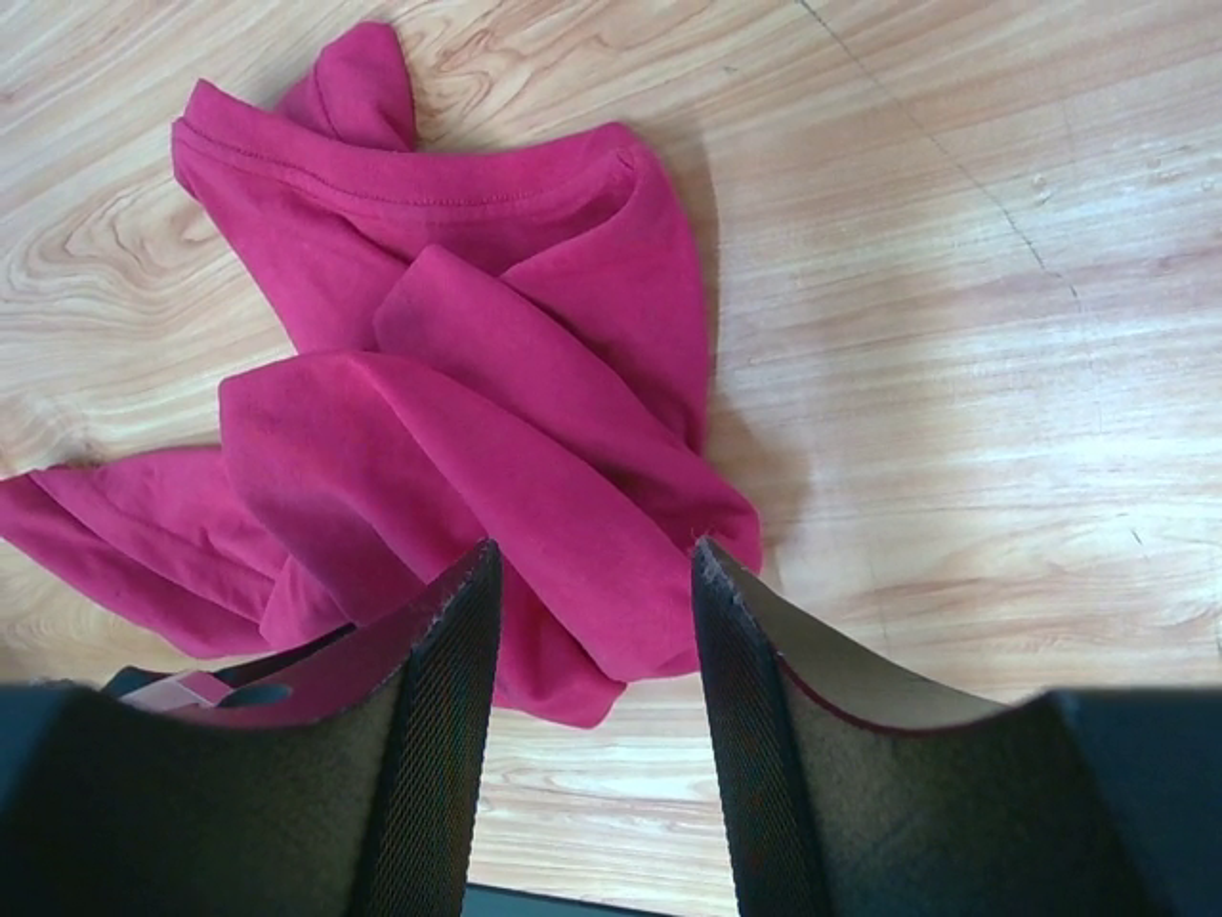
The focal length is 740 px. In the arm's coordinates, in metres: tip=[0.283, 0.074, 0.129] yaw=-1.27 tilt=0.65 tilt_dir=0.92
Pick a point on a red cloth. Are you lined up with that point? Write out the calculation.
Red cloth: pixel (489, 314)
Going straight down, the gripper lands at: (738, 408)
Offset right in the image ≈ -0.068 m
Offset up in the image ≈ 0.034 m
Image right, in the arm's axes = (cos(yaw), sin(yaw)) = (cos(-1.27), sin(-1.27)) = (0.296, -0.955)
Image up, in the arm's axes = (-sin(yaw), cos(yaw)) = (0.955, 0.296)
Move = offset right × image right + offset up × image up = -0.068 × (0.296, -0.955) + 0.034 × (0.955, 0.296) = (0.012, 0.075) m
Goal = tip + move = (0.283, 0.074) + (0.012, 0.075) = (0.295, 0.149) m
Length of the move = √(0.012² + 0.075²) = 0.076 m
Lined up (within 0.02 m)? 0.076 ≥ 0.02, so no
